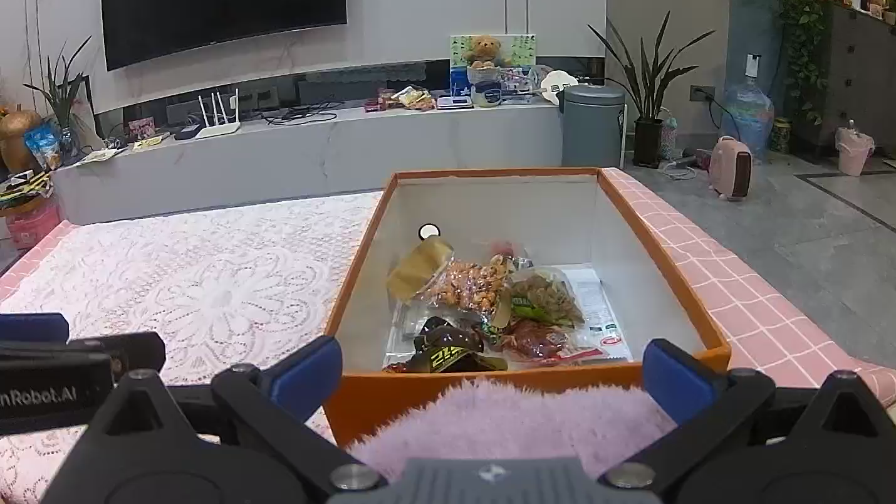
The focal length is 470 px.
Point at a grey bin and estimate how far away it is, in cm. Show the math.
Location: (593, 111)
Opposite edges: (563, 125), (622, 126)
Apparent span = √((622 - 563)² + (126 - 125)²) = 59 px
True span ≈ 23.3 cm
Distance = focal length · true span / apparent span = 470 · 23.3 / 59 = 185.6 cm
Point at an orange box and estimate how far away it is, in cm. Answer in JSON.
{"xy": [569, 215], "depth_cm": 49.0}
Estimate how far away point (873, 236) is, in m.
1.40
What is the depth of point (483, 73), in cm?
187.7
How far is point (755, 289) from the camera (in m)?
0.46
